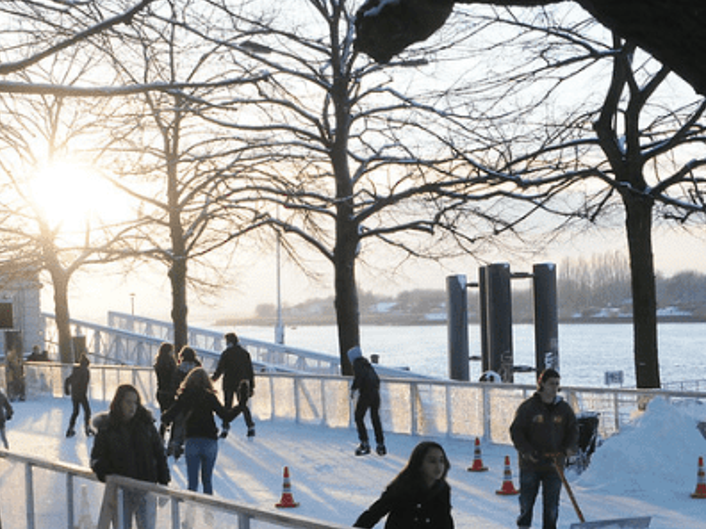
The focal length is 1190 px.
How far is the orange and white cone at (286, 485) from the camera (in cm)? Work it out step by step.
Endpoints: (283, 466), (295, 508)
Real span ≈ 43.7 cm
Apparent span = √((295 − 283)² + (508 − 466)²) = 44 px
Distance = focal length × real span ÷ apparent span = 1190 × 43.7 ÷ 44 = 1181.9 cm
